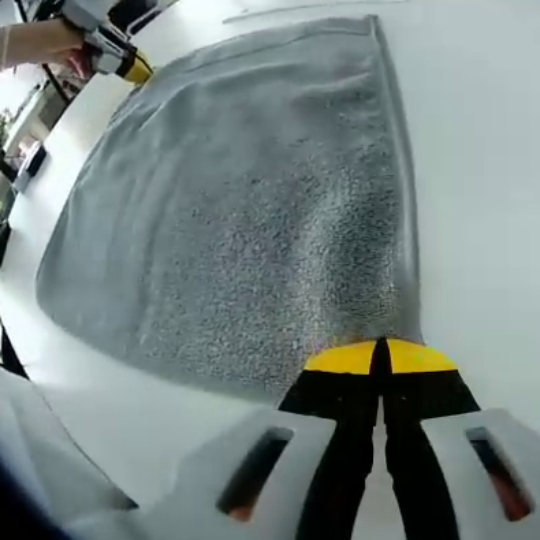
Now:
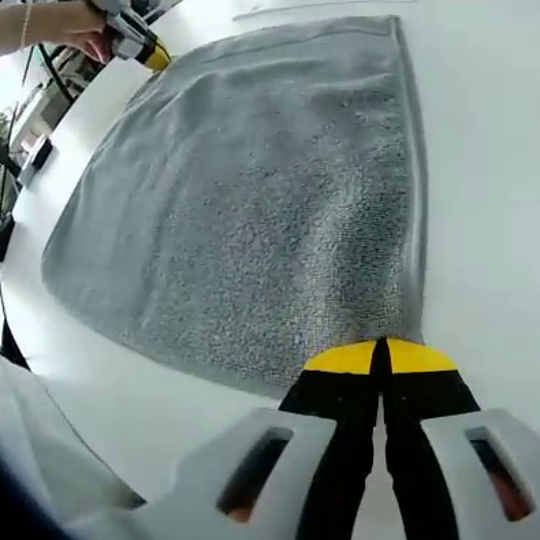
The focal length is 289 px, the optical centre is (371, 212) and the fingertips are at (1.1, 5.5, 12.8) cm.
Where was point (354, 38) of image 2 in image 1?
[334, 40]
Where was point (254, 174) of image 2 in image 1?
[241, 181]
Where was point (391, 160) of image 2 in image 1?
[377, 159]
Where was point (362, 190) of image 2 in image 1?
[350, 192]
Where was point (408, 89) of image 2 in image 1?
[390, 88]
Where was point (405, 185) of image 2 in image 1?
[392, 183]
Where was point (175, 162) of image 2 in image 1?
[161, 174]
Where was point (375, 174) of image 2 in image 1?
[361, 174]
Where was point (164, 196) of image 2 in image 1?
[153, 209]
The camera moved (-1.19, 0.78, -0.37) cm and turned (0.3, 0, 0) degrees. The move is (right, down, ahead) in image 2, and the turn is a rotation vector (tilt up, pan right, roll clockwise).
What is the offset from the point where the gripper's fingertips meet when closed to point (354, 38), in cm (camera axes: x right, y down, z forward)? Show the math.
Match in image 1: (334, 40)
Lens distortion: too large to triangulate
Depth by eye ≈ 24.7 cm
Right of the camera ≈ -1.7 cm
Down from the camera ≈ -17.1 cm
Offset = (right, down, depth) - fingertips = (-1.7, -17.1, 24.7) - (1.1, 5.5, 12.8) = (-2.8, -22.6, 11.9) cm
Would the fingertips close on that exact spot? no
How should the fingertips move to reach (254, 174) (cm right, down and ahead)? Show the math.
Match in image 1: (241, 181)
Lens distortion: too large to triangulate
Depth by eye ≈ 16.4 cm
Right of the camera ≈ -7.1 cm
Down from the camera ≈ -2.3 cm
Offset = (right, down, depth) - fingertips = (-7.1, -2.3, 16.4) - (1.1, 5.5, 12.8) = (-8.2, -7.8, 3.6) cm
Would the fingertips close on that exact spot? no
